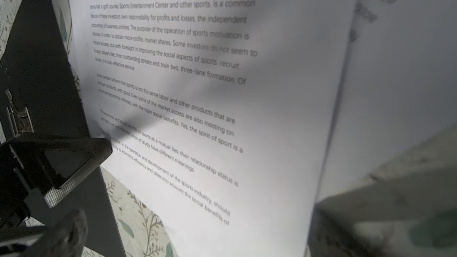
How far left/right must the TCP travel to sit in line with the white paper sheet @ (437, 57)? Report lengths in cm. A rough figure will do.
right by 7cm
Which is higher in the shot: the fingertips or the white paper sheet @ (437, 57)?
the white paper sheet @ (437, 57)
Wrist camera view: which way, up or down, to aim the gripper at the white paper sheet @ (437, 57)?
up
